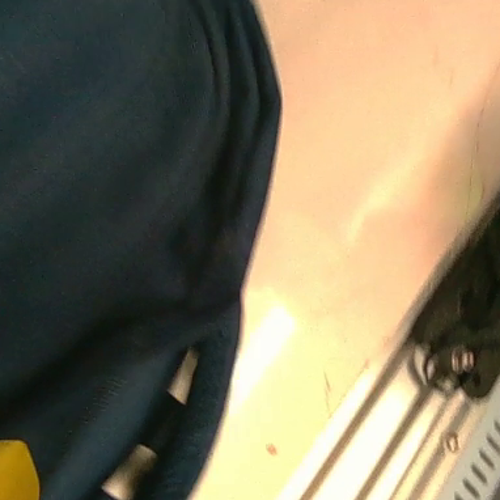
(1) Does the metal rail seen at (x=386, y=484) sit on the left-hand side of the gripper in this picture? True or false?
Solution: False
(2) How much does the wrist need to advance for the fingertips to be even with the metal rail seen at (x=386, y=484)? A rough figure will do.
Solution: About 5 in, forward only.
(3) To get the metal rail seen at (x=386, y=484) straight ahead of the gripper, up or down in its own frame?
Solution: The gripper should go down.
